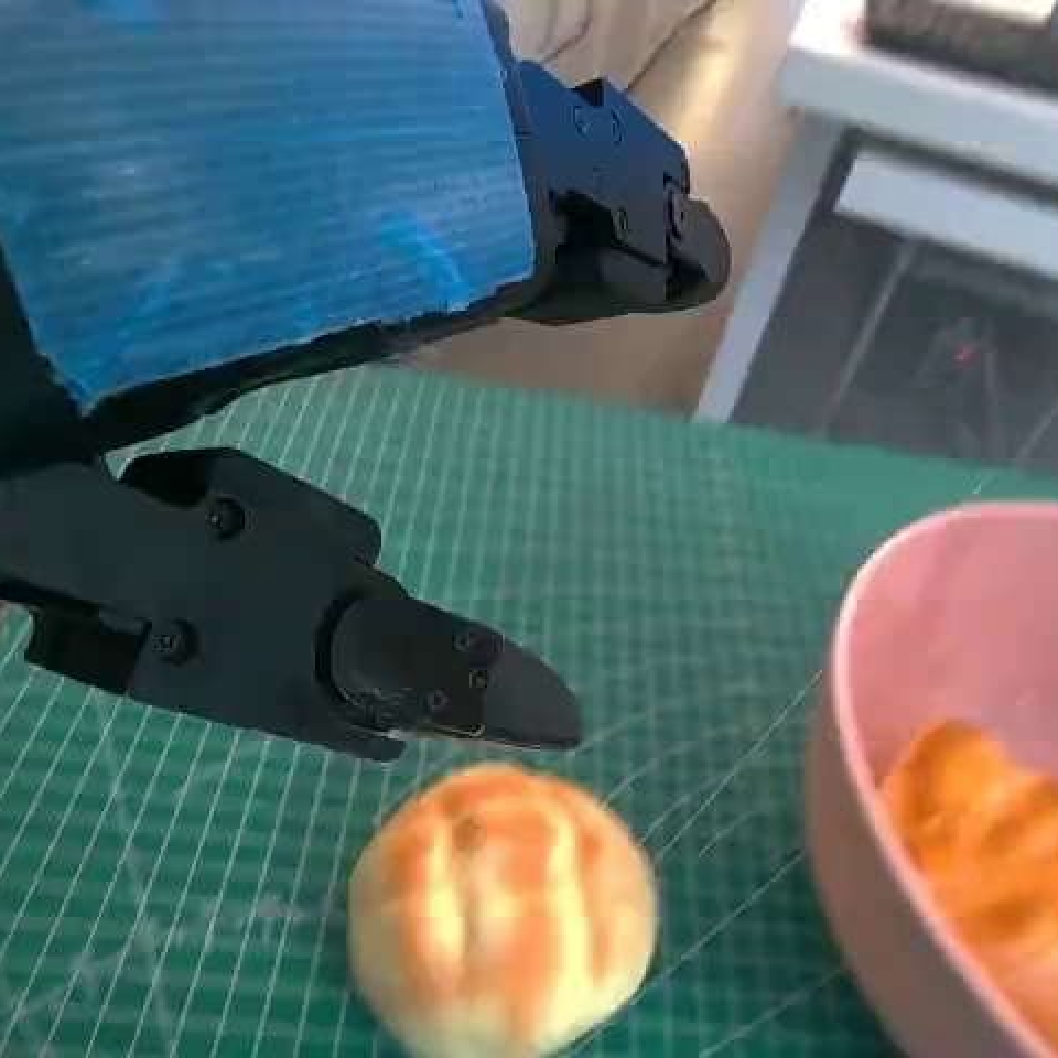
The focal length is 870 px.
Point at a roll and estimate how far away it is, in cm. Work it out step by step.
Pixel: (505, 904)
Opposite edges: (349, 910), (657, 910)
Size in pixels = 657 − 349 = 308 px
Physical size ≈ 7.9 cm
Depth = focal length × physical size / size in pixels = 870 × 7.9 / 308 = 22.3 cm
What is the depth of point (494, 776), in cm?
23.2
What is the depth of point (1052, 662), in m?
0.30
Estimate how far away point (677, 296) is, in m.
0.13
